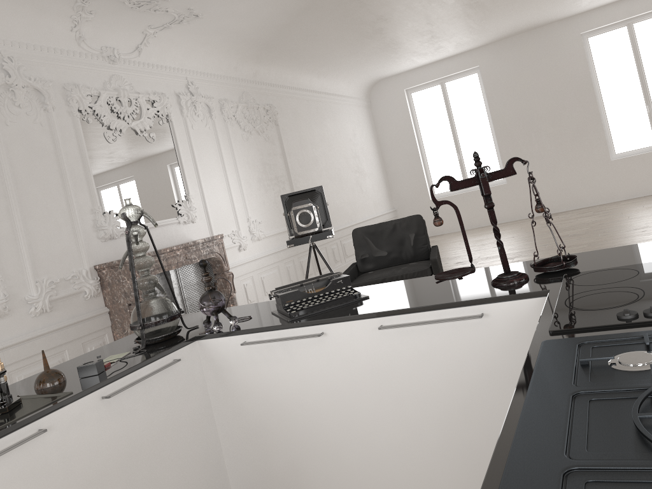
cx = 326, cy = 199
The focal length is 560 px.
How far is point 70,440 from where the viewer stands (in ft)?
5.97

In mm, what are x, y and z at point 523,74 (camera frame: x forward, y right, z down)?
(11820, 4138, -2631)

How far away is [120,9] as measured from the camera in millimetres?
5967

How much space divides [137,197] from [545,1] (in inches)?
300

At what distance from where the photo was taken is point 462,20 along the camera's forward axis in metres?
9.62

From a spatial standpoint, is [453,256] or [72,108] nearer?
[72,108]

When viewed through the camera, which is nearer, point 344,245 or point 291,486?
point 291,486

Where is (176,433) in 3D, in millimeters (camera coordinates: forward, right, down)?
(2212, -589, 919)

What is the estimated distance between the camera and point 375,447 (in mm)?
2093

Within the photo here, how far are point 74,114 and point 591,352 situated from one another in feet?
18.4

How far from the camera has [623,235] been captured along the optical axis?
735 cm

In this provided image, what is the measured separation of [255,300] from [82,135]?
3255 millimetres

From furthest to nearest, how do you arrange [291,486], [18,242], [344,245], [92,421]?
[344,245], [18,242], [291,486], [92,421]

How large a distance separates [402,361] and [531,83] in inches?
432

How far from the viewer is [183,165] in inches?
276

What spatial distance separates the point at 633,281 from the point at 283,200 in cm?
511

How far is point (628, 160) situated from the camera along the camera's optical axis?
11.1 metres

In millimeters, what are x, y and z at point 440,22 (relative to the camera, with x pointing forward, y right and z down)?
(9452, 1930, -2970)

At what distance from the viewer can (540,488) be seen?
0.72m

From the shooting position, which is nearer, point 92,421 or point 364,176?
point 92,421

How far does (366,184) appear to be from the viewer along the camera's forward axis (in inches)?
478

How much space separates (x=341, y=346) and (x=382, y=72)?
10900 mm

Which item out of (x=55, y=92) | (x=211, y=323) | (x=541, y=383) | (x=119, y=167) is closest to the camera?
(x=541, y=383)
